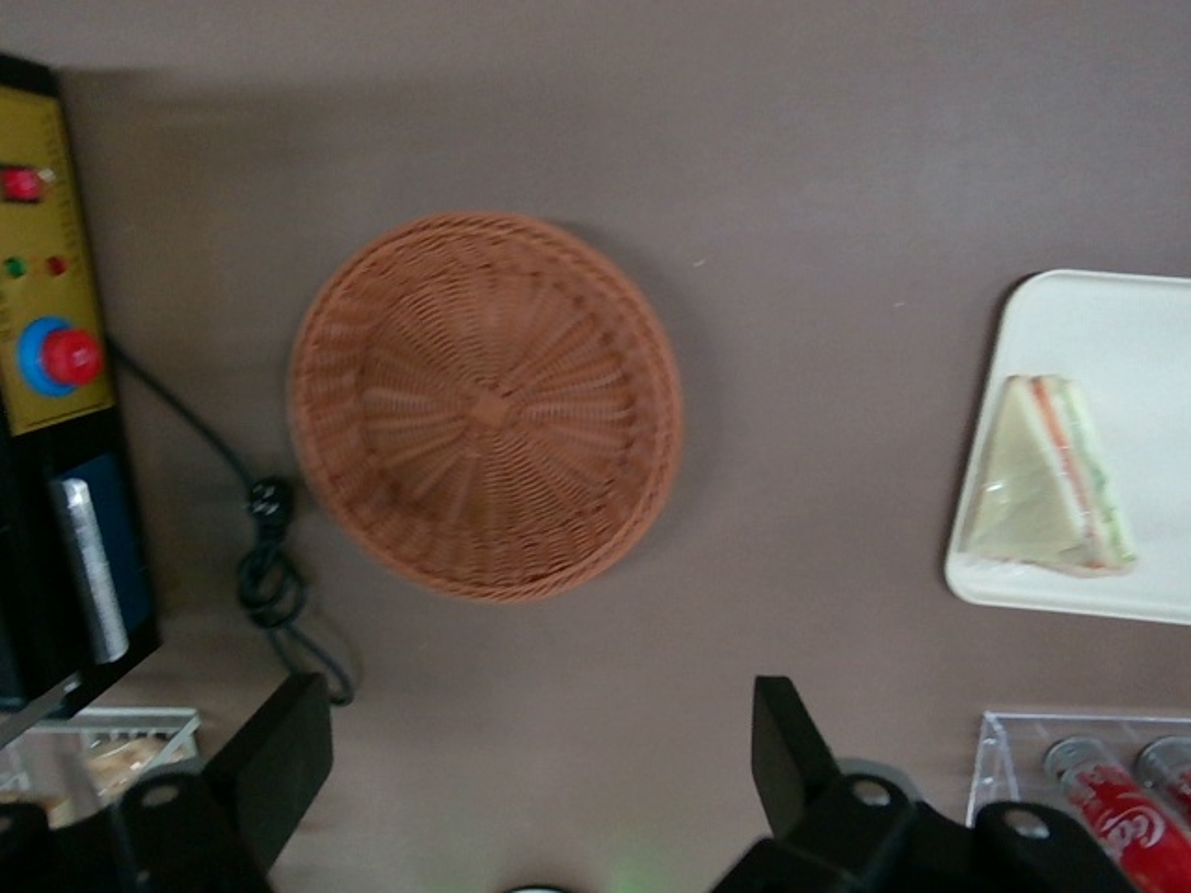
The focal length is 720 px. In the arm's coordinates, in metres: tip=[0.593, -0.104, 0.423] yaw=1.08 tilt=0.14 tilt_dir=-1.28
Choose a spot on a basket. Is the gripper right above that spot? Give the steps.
Basket: at (486, 400)
Where the gripper would land: (632, 389)
Error right in the picture: about -0.115 m
Error up in the picture: about -0.012 m
Picture right, in the arm's axes = (cos(yaw), sin(yaw)) = (cos(1.08), sin(1.08)) = (0.471, 0.882)
Picture up, in the arm's axes = (-sin(yaw), cos(yaw)) = (-0.882, 0.471)
Move = error right * picture right + error up * picture up = -0.115 * (0.471, 0.882) + (-0.012) * (-0.882, 0.471) = (-0.044, -0.107) m
New position = tip + move = (0.593, -0.104) + (-0.044, -0.107) = (0.549, -0.211) m
Distance to move = sqrt((-0.044)^2 + (-0.107)^2) = 0.116 m
Lined up (within 0.02 m)? 0.116 >= 0.02, so no
